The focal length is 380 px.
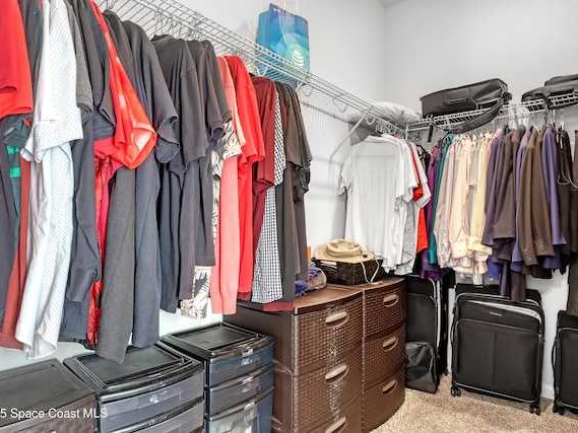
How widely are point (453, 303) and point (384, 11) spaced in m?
2.43

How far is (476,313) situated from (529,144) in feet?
3.50

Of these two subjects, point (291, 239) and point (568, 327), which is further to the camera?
point (568, 327)

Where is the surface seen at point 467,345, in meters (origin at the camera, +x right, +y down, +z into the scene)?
(1.13, 0.81, 2.35)

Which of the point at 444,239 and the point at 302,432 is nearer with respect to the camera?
the point at 302,432

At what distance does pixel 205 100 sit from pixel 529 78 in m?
2.36

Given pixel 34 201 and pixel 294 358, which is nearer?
pixel 34 201

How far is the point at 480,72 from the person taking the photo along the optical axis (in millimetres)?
2694

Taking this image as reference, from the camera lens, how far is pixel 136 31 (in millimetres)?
1092

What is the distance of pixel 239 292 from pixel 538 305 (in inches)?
73.9

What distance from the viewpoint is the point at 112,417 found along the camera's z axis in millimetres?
1072

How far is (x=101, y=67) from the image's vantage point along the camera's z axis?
94cm

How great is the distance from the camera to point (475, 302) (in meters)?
2.37

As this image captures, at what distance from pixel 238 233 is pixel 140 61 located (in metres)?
0.61

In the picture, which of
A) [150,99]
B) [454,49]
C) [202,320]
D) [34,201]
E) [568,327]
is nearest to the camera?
[34,201]

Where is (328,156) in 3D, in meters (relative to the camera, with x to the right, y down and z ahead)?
(0.27, -0.40, 2.51)

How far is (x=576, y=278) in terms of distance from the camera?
6.65 ft

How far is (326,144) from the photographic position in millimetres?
2489

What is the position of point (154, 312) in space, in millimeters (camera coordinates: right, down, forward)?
(-359, 258, 1010)

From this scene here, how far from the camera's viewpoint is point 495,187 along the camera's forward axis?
210 cm

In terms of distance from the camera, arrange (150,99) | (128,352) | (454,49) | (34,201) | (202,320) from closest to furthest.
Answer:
(34,201) → (150,99) → (128,352) → (202,320) → (454,49)

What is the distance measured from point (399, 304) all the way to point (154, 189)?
1.68 m

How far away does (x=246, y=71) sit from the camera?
4.63 ft
